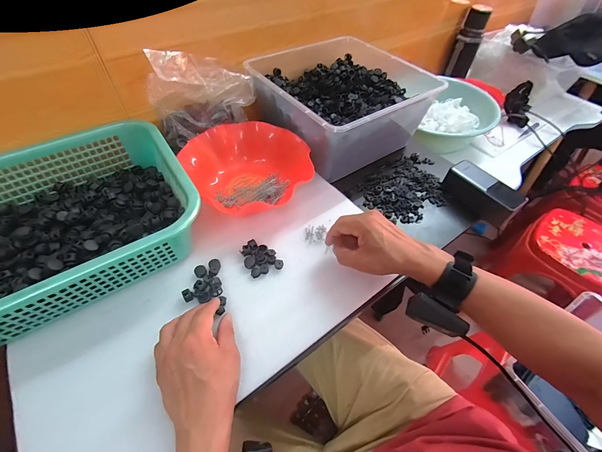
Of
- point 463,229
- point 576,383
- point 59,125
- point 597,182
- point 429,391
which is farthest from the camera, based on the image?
point 597,182

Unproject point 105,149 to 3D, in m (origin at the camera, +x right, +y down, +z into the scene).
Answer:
(-0.347, -0.136, 0.510)

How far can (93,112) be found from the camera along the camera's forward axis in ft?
2.40

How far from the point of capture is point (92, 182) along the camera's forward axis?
0.50 meters

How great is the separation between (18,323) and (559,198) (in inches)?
60.43

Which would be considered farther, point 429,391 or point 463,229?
point 463,229

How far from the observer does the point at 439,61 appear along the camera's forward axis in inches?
39.96

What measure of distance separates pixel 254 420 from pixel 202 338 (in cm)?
26.3

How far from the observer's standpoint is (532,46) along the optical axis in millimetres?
865

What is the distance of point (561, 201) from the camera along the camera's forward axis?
1098 mm

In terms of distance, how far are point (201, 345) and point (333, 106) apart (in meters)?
0.52

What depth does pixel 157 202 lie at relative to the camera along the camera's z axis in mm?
427

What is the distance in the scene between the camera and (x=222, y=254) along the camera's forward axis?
439 mm

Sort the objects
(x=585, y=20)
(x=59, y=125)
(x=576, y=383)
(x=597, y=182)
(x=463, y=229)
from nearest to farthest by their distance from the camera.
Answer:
(x=576, y=383) → (x=463, y=229) → (x=59, y=125) → (x=585, y=20) → (x=597, y=182)

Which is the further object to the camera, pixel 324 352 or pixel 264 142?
pixel 264 142

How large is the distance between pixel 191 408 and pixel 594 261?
1.18 metres

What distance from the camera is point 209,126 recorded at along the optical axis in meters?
0.55

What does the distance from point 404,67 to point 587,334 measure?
1.805 ft

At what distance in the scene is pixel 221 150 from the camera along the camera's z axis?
562 mm

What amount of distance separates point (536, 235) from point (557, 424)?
0.67m

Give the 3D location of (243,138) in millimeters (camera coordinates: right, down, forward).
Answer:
(-113, -172, 567)

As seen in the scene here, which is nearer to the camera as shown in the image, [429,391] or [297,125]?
[429,391]

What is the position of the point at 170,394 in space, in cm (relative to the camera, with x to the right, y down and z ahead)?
(-13.6, 17.6, 30.1)
